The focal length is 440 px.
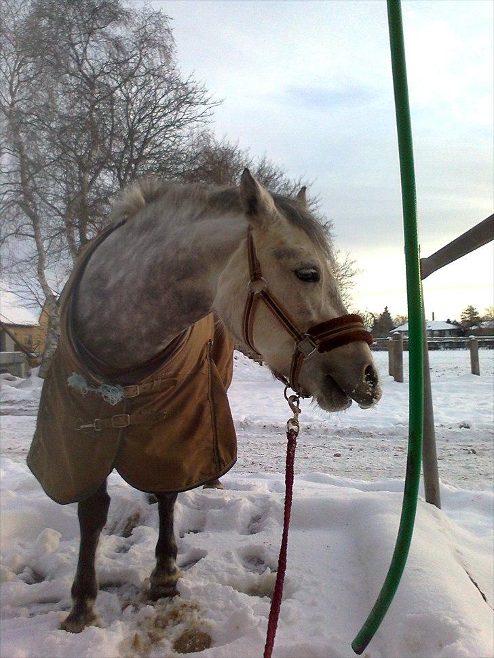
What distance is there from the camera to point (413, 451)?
3.95 ft

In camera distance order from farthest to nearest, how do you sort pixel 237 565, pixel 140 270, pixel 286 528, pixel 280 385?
1. pixel 280 385
2. pixel 237 565
3. pixel 140 270
4. pixel 286 528

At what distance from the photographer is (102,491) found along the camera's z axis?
206 cm

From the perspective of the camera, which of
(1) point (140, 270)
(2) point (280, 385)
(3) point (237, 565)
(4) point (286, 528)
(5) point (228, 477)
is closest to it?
(4) point (286, 528)

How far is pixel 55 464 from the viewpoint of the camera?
2016mm

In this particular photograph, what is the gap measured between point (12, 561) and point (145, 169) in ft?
34.2

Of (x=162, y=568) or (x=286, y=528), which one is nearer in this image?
(x=286, y=528)

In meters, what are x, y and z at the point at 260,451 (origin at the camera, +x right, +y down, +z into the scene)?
(0.15, 1.36, 4.86)

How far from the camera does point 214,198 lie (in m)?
1.83

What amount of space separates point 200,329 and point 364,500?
1415 millimetres

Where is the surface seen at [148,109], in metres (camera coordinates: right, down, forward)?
(-2.59, -5.77, 11.52)

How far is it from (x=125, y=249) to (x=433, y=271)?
1.59 meters

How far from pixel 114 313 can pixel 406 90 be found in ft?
4.69

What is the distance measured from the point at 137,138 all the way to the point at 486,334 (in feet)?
71.8

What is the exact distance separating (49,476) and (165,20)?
13.8 meters

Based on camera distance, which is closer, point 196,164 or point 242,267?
point 242,267

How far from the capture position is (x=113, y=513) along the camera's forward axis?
2910 millimetres

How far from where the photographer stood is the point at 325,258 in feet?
5.17

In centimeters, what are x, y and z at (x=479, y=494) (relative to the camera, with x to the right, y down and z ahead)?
(173, 123, 327)

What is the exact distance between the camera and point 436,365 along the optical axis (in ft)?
45.5

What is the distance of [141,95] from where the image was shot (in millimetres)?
11641

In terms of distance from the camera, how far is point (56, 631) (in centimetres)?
177

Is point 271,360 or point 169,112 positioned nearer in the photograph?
point 271,360
